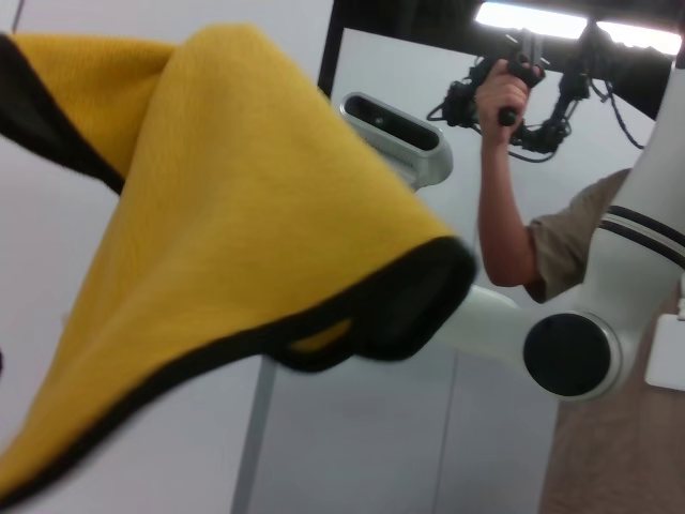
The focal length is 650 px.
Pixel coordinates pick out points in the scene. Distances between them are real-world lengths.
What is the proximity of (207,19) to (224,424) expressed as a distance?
51.3 cm

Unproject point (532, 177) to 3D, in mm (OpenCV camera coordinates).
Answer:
(430, -182, 1431)

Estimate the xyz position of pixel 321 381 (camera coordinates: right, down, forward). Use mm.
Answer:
(-28, 249, 1338)

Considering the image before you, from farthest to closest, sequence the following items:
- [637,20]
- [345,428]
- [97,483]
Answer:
[637,20], [345,428], [97,483]

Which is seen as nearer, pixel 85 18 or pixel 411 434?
pixel 85 18

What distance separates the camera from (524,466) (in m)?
1.361

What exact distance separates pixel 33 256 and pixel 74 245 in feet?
0.156

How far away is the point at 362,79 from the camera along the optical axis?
1.493m

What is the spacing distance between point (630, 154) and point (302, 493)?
101.8 cm

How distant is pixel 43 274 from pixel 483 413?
924mm

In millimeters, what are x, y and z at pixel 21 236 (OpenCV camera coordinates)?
(-378, -29, 794)

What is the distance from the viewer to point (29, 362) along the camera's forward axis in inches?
30.99

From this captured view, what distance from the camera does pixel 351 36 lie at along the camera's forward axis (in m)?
1.514

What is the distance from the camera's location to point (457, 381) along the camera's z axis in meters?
1.368

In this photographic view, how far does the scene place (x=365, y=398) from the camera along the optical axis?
4.401 feet

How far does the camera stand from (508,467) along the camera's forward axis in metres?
1.358

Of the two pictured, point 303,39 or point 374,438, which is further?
point 374,438

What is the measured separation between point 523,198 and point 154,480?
974 millimetres

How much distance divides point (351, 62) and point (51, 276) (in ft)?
3.044

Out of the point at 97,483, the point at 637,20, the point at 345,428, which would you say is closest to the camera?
the point at 97,483

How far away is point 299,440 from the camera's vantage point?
4.333 feet

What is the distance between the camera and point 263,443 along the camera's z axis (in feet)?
4.291

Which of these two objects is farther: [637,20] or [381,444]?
[637,20]
